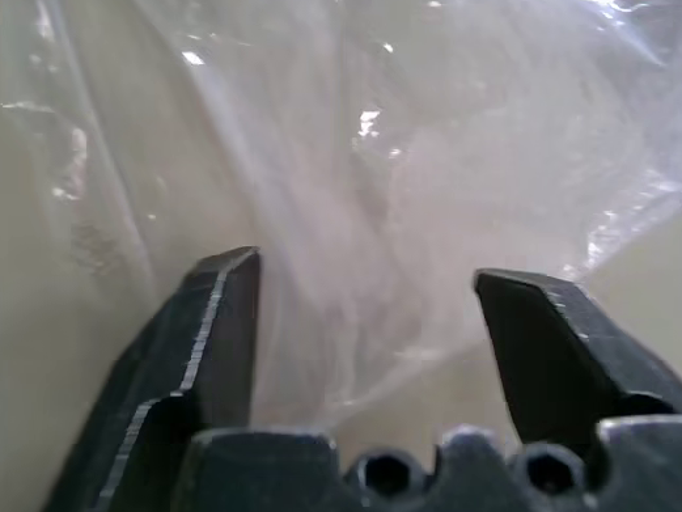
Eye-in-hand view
What distance separates pixel column 148, row 269 from the camera in cm? Leave out the unit. 10.8
What distance separates the crinkled bag at column 377, row 176 from the camera in cm? Leave out the unit. 13.3
What distance separates pixel column 673, row 380 from the camera in cm? Leave out the unit. 6.5
What distance separates pixel column 390, row 144 from the camera in cm? Leave out the unit. 13.8
